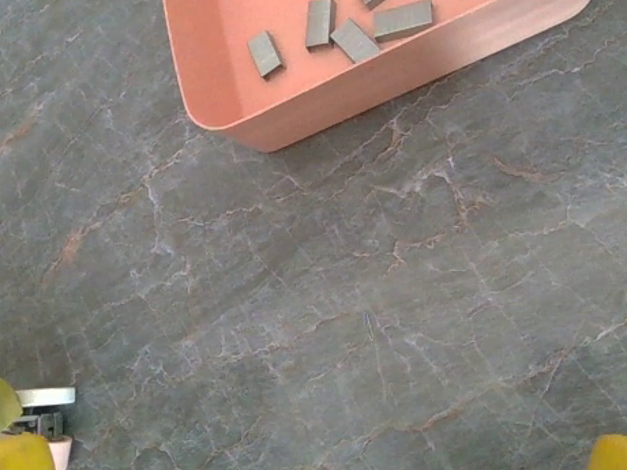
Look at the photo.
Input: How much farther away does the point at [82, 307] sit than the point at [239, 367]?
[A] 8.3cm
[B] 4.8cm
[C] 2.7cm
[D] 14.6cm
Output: B
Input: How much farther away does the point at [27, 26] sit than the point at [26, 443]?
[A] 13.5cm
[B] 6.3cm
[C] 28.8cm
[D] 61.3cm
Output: C
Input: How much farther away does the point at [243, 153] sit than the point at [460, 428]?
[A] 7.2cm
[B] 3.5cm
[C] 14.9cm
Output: A
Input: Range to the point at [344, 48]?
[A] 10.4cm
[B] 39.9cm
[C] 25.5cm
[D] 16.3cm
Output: C
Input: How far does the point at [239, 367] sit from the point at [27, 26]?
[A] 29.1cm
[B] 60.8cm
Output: A
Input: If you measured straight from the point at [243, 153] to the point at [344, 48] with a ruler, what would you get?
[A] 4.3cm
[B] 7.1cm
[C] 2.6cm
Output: B
